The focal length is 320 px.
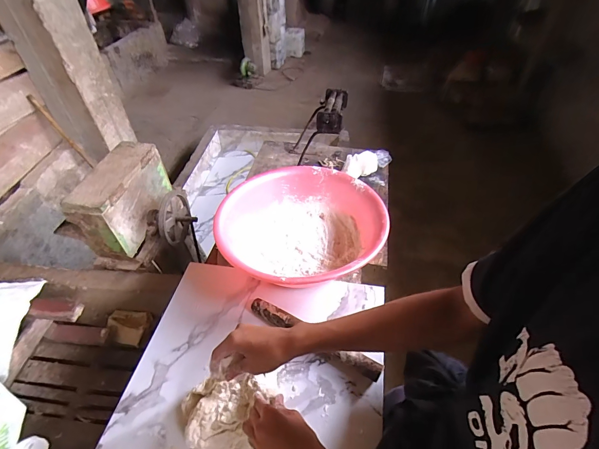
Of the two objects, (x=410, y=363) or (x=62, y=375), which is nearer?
(x=410, y=363)

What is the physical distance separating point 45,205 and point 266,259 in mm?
1356

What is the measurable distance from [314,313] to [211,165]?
1.97 meters

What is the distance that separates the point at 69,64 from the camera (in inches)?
59.02

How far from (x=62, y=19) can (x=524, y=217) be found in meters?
2.53

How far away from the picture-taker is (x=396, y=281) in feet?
6.15

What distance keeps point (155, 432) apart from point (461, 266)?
1820mm

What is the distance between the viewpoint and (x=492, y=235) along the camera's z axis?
186.7cm

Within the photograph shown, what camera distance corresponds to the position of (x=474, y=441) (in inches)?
12.48

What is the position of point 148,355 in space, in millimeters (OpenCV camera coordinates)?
(-317, 274, 677)

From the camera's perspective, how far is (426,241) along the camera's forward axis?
1857 mm

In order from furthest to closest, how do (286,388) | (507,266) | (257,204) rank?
1. (257,204)
2. (286,388)
3. (507,266)

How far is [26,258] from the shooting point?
1.45 metres

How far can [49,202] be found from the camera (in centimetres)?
156.7

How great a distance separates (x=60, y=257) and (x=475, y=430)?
1936mm

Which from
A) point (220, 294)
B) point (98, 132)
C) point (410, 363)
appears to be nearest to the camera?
point (410, 363)

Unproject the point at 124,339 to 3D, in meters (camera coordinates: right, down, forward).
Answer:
(-0.588, 0.388, 1.087)

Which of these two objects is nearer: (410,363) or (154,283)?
(410,363)

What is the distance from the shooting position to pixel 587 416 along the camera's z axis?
20.4cm

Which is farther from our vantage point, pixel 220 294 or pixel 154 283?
pixel 154 283

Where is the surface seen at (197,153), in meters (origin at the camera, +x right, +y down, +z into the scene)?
(-0.817, -0.563, 2.578)

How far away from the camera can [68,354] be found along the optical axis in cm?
107.8

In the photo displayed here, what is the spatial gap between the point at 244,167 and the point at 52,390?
6.101 ft
